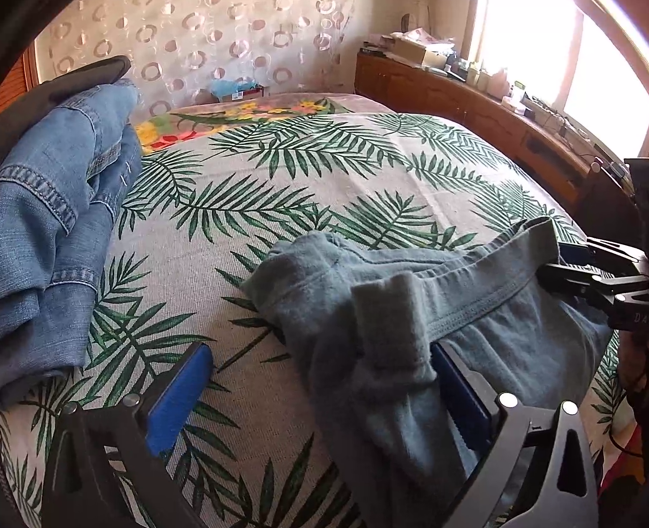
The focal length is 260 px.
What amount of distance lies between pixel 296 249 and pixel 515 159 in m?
1.388

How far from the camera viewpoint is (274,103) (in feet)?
3.429

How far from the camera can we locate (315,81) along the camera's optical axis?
1634mm

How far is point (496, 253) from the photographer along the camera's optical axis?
0.136m

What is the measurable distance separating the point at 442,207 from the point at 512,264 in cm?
7.9

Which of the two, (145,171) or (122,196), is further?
(145,171)

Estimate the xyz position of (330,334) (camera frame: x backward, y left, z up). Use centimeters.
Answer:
(-9.1, -0.2, -2.5)

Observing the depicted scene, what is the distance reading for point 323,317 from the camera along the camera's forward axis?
95 millimetres

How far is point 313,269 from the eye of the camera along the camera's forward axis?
10.7cm

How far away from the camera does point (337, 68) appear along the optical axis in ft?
5.277

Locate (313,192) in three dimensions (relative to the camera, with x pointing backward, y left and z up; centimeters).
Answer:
(-18.7, 0.8, 5.3)

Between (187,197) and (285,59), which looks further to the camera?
(285,59)

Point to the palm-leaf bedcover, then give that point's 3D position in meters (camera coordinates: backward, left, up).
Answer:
(283,202), at (-0.178, 0.029, 0.044)

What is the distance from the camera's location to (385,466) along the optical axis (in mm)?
71

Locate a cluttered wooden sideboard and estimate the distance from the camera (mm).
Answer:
(451, 93), 1122 mm

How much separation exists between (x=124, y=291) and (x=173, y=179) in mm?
116

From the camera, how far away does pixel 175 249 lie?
144 millimetres

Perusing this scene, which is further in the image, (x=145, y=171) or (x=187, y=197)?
(x=145, y=171)

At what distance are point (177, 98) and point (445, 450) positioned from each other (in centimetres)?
204.9
